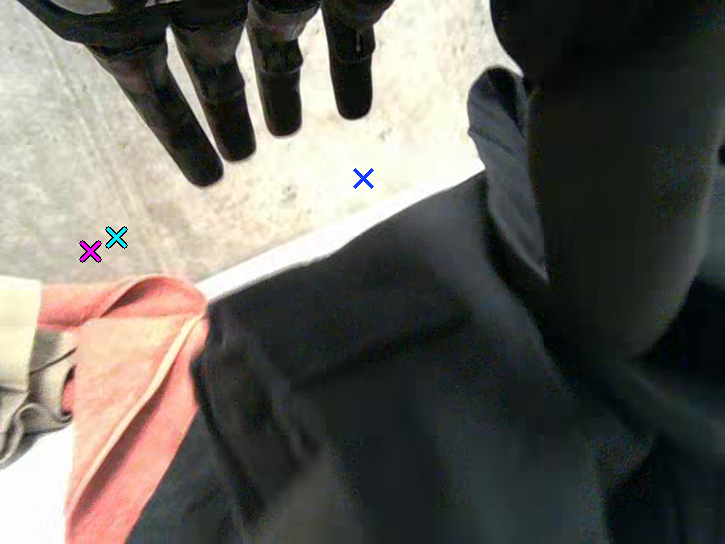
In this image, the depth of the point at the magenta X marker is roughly 22.0 inches.
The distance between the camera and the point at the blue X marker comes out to 30.1 inches.
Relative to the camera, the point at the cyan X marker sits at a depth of 22.5 inches.
